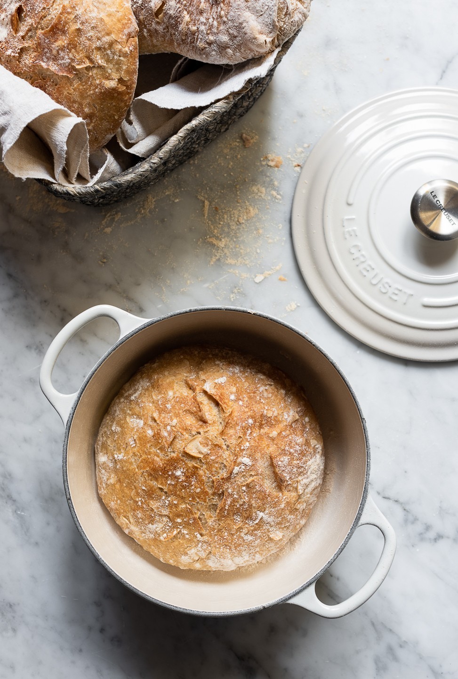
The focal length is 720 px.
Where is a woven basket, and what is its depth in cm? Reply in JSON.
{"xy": [173, 145], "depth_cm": 62.2}
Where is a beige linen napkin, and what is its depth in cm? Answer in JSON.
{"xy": [183, 101], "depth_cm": 64.0}
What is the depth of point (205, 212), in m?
0.731
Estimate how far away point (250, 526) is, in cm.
64.3
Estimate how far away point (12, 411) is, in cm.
73.5
